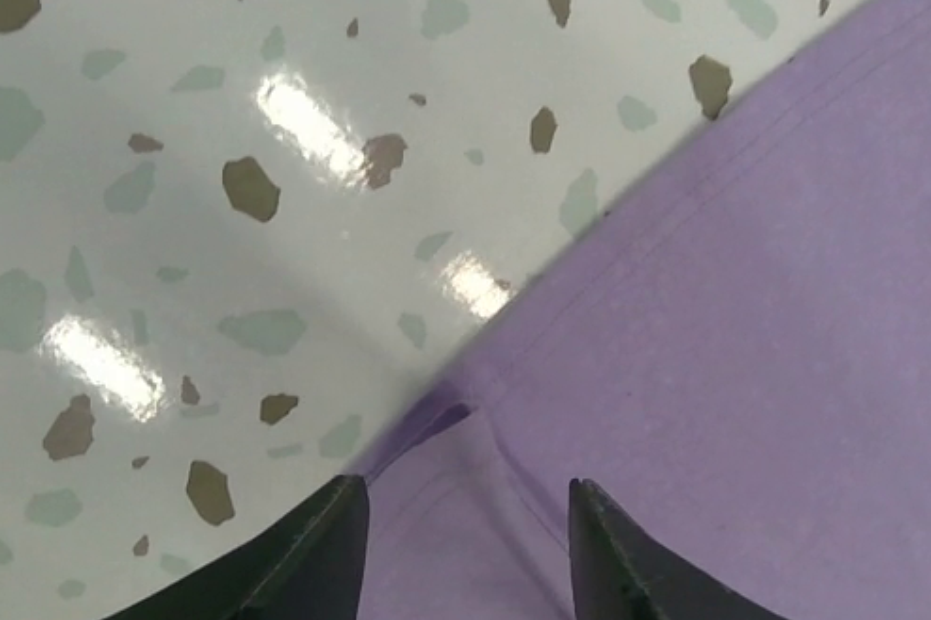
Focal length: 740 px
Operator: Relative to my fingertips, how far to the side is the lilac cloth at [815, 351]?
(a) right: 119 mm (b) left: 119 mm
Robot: (a)
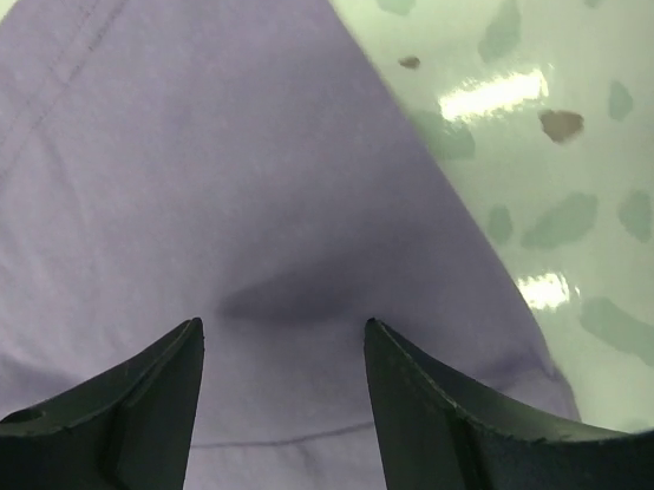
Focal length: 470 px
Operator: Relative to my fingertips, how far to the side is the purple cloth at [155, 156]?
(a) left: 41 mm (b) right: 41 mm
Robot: (a)
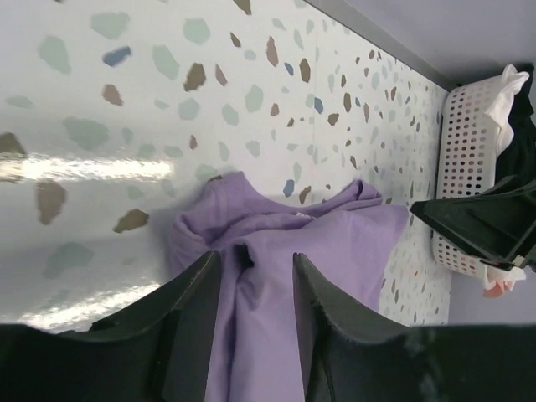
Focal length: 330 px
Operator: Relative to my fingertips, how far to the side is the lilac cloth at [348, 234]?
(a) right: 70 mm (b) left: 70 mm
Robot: (a)
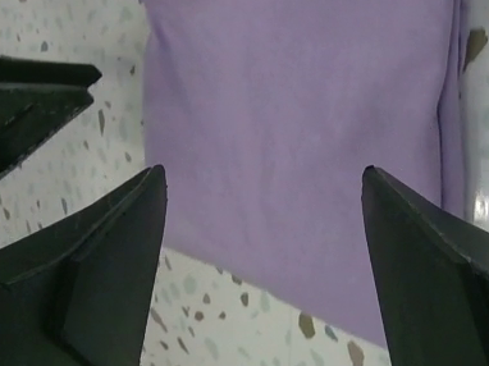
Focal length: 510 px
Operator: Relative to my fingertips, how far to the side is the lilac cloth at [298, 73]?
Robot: Right: 19 mm.
